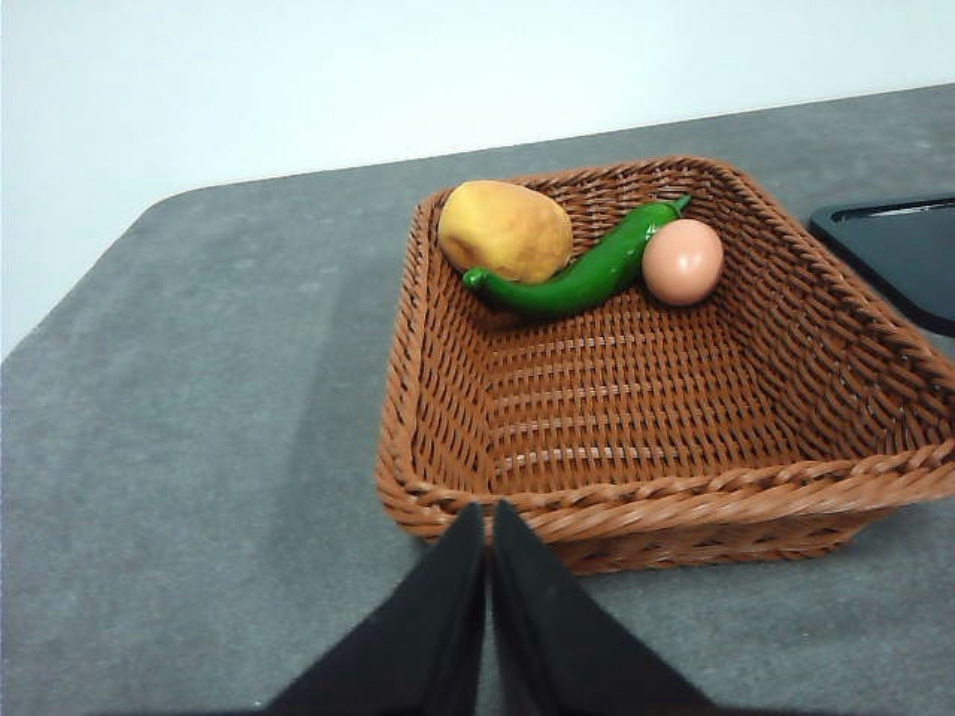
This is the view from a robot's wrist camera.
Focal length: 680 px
Let's figure out how wide the egg is. (in mm)
Answer: 42 millimetres
How far does the pepper lie from the point of view of this shot, in mm?
Answer: 377 millimetres
Between the egg and the tray, which is at greater depth?
Answer: the tray
Any idea how far the pepper @ (590, 272) is from the egg @ (682, 261), in mm?
Answer: 50 millimetres
